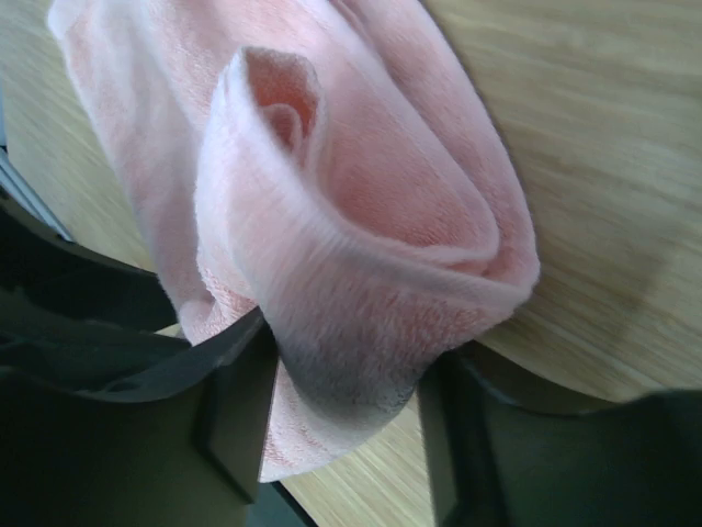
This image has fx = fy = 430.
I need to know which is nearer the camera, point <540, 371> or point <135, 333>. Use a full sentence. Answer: From the camera's viewpoint, the closer of point <540, 371> and point <135, 333> is point <540, 371>.
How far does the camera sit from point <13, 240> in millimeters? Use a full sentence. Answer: The estimated depth of point <13, 240> from the camera is 193 millimeters.
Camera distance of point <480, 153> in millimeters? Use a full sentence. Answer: Relative to the camera, point <480, 153> sits at a depth of 126 millimeters.
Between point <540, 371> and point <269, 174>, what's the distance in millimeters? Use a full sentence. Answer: Measured in 3D, the distance from point <540, 371> to point <269, 174> is 99 millimeters.
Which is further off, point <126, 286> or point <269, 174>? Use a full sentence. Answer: When point <126, 286> and point <269, 174> are compared by camera distance, the farther is point <126, 286>.
